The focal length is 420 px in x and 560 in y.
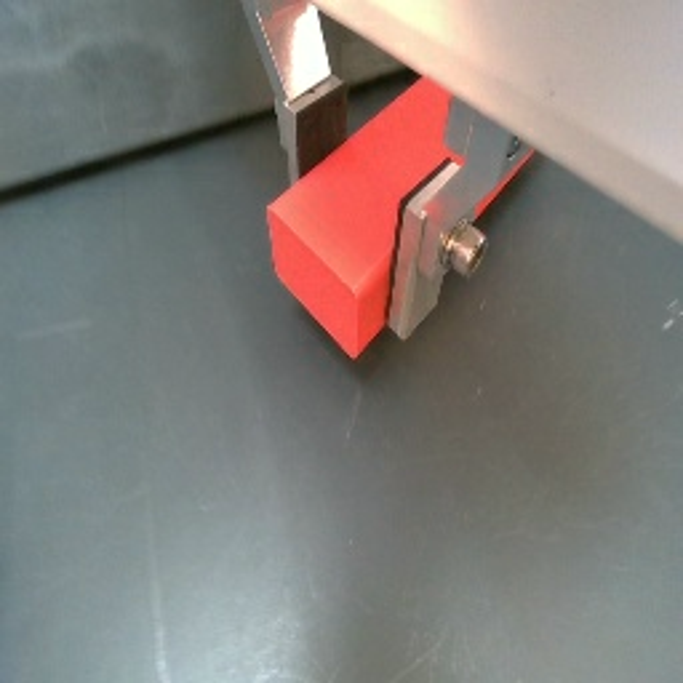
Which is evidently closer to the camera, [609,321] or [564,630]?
[564,630]

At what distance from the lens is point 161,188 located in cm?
20.4

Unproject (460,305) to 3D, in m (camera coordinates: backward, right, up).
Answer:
(-0.169, 0.051, 0.012)

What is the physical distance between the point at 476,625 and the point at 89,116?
0.744 ft

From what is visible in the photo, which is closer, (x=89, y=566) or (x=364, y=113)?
(x=89, y=566)

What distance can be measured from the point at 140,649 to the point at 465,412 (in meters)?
0.12

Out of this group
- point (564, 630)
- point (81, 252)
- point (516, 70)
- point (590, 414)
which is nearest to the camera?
point (516, 70)

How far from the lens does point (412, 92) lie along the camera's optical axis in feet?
0.53

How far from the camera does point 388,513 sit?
0.13 m

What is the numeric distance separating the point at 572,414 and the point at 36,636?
18.0 cm

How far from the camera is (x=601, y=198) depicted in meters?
0.19

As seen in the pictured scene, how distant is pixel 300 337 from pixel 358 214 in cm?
4.8

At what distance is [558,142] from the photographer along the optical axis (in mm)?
66

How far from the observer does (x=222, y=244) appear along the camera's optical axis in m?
0.19

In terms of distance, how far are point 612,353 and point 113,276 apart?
20.4 cm

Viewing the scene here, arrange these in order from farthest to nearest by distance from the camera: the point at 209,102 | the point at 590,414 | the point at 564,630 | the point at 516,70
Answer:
the point at 209,102
the point at 590,414
the point at 564,630
the point at 516,70

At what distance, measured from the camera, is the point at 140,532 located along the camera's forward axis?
133 mm

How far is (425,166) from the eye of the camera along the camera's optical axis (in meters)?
0.14

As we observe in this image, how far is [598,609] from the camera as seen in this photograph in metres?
0.12

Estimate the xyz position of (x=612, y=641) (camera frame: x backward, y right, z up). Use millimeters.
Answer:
(-117, 79, -63)

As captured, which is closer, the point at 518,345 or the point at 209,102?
the point at 518,345

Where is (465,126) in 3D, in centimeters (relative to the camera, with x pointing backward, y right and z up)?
(-9.8, 3.1, 3.8)

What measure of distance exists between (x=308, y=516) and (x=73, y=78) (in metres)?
0.19
